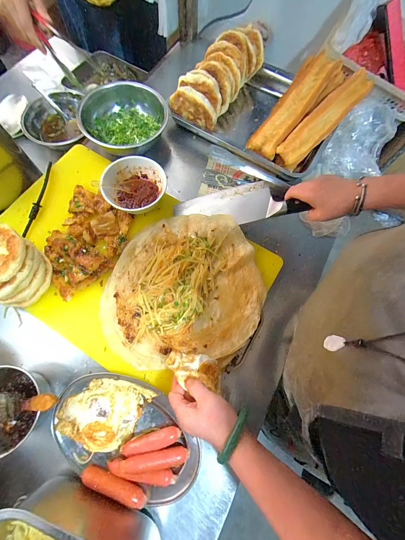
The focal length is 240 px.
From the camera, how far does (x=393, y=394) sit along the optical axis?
6.55 inches

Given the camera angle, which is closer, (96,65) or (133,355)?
(133,355)

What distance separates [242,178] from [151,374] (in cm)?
46.6

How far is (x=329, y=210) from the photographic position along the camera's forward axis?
1.370 ft

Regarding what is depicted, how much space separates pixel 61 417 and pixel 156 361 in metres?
0.169

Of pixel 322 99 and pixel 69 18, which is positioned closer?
pixel 322 99

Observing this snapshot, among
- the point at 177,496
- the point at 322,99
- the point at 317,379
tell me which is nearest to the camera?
the point at 317,379

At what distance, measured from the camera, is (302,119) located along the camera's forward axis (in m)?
0.559

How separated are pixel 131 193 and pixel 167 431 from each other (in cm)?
44.9

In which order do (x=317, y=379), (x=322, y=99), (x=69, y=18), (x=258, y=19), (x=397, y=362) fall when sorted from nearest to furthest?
1. (x=397, y=362)
2. (x=317, y=379)
3. (x=322, y=99)
4. (x=69, y=18)
5. (x=258, y=19)

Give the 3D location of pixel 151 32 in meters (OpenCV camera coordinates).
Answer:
(-0.142, -0.665, 0.683)

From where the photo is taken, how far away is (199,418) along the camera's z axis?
31.3cm

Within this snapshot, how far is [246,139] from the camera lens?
0.637m

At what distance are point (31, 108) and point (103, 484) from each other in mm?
848

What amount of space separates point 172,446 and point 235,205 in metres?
0.441

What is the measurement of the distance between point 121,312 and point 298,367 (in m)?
0.308

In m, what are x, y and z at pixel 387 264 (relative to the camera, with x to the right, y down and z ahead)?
(0.166, -0.004, 0.219)

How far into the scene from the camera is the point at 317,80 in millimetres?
584

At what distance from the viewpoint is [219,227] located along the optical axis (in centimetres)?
48.6

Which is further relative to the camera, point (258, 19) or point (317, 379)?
point (258, 19)

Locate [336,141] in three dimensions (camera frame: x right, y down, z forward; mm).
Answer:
(323, -310, 589)

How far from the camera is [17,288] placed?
0.394 meters

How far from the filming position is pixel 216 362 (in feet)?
1.385
